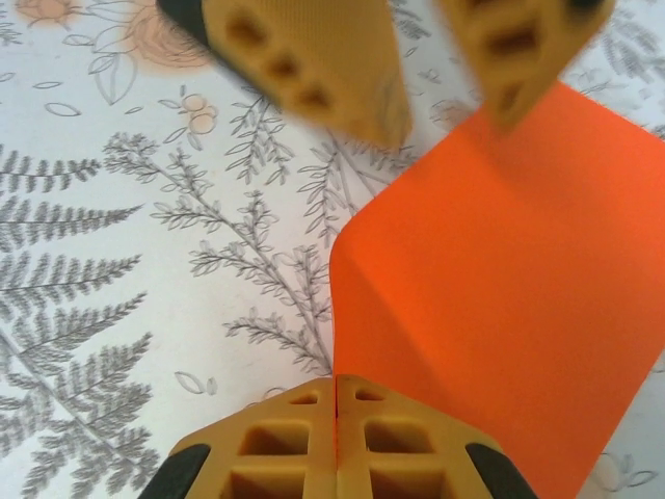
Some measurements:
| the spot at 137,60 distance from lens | 16.1cm |
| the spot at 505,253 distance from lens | 13.9cm |
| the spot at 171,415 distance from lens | 11.3cm |
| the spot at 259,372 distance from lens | 11.9cm |
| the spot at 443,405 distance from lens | 12.0cm |
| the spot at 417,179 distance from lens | 15.0cm |
